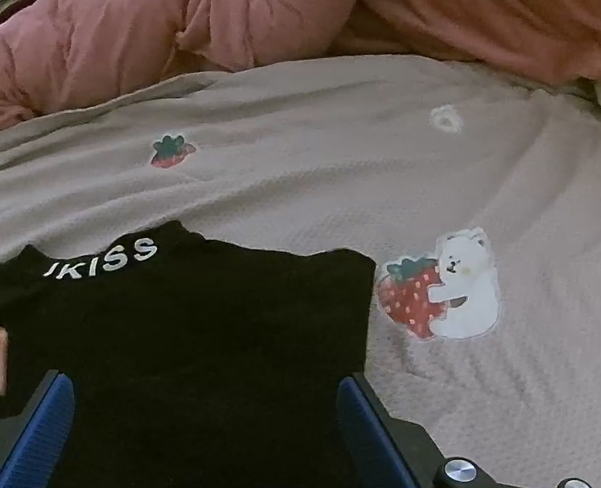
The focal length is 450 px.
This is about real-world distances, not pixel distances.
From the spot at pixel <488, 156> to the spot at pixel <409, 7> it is 245mm.
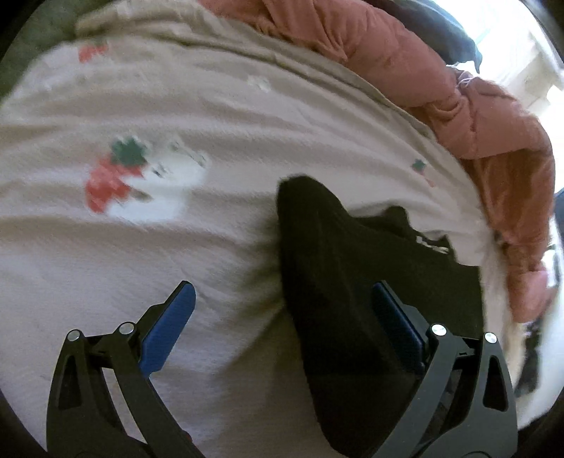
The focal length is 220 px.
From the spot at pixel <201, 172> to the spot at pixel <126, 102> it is 110mm.
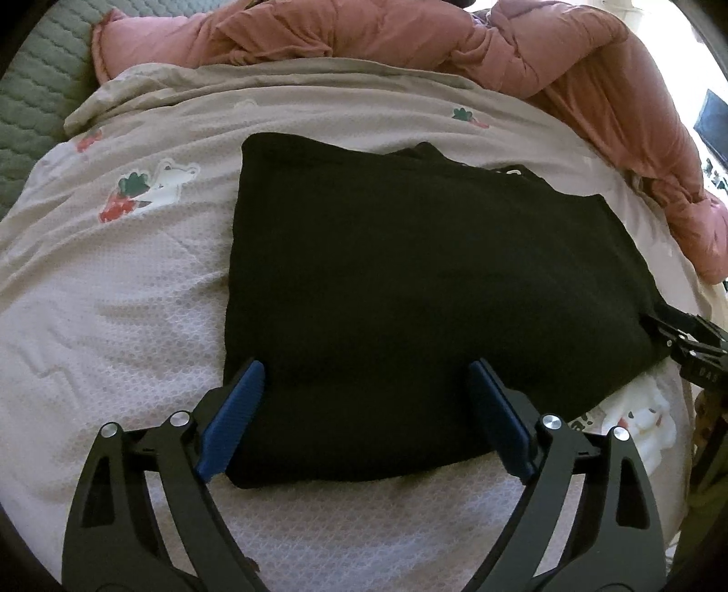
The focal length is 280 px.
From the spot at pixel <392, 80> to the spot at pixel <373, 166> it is 297mm.
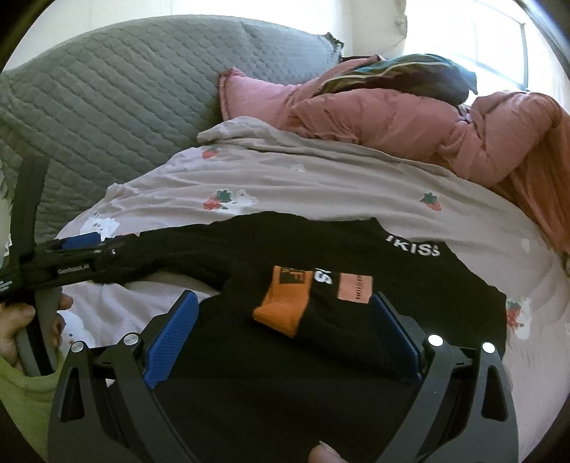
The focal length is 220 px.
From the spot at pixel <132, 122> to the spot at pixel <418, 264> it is 777mm.
